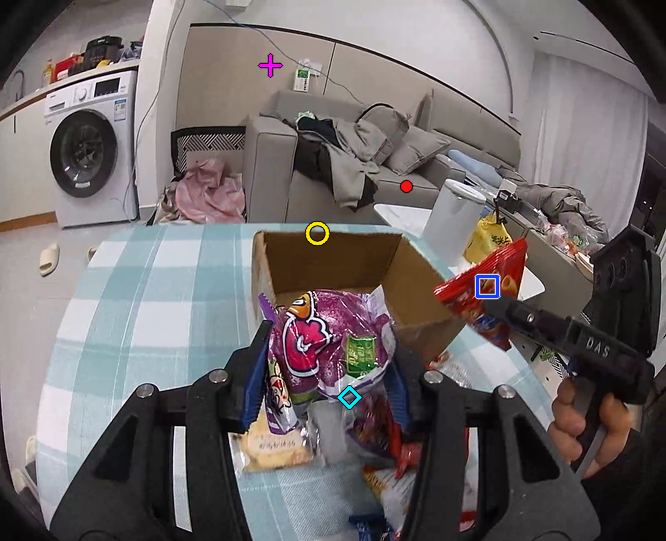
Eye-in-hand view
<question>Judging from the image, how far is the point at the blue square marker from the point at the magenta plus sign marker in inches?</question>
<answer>72.5</answer>
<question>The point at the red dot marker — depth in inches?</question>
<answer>55.0</answer>
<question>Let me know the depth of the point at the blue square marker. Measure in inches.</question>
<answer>6.3</answer>
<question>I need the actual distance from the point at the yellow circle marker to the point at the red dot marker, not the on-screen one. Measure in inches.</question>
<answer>49.6</answer>
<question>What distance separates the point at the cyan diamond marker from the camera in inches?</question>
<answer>3.5</answer>
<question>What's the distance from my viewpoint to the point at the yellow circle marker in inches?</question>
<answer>11.8</answer>
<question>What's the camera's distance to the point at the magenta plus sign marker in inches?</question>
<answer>52.5</answer>
